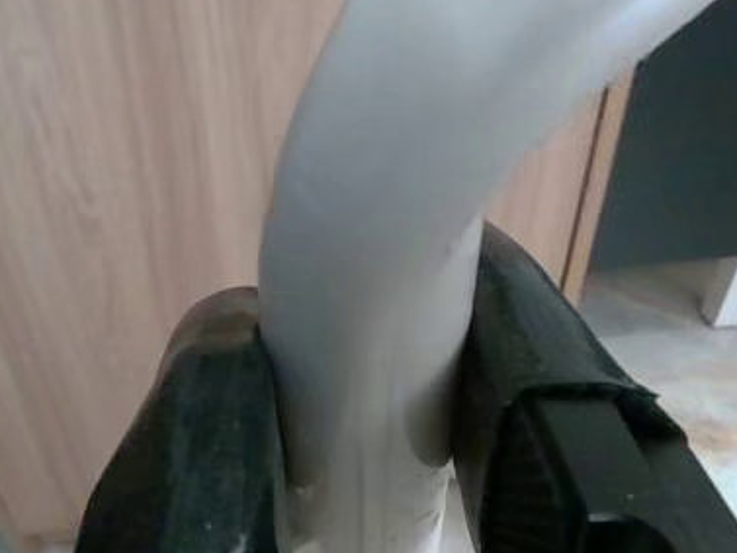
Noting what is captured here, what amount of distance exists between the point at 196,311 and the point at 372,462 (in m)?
0.03

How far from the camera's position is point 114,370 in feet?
2.18

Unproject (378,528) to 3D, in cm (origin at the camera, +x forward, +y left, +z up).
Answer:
(9.2, -0.1, -2.9)

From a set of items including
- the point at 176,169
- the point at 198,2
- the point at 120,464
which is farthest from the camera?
the point at 176,169

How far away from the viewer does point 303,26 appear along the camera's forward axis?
0.50 m

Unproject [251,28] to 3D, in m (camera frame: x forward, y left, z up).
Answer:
(0.496, 0.074, 0.157)

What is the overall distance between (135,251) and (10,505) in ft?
1.16

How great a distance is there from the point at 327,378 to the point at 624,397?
0.03 m

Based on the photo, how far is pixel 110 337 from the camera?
640mm

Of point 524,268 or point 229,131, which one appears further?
point 229,131

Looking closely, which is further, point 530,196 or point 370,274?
point 530,196

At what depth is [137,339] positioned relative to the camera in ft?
2.12

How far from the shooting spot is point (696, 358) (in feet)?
3.67

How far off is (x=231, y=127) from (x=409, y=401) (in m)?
0.49

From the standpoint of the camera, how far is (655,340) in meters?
1.14

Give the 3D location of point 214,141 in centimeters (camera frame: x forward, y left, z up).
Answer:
(54.3, 10.8, 9.4)

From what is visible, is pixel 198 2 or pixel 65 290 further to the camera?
pixel 65 290

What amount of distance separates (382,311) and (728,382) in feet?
3.70

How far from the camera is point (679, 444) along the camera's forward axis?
70mm

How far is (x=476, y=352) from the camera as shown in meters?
0.07

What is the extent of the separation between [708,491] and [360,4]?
2.05 inches

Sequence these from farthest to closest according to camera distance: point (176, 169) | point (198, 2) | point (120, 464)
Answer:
point (176, 169) > point (198, 2) > point (120, 464)

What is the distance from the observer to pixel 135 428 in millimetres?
66
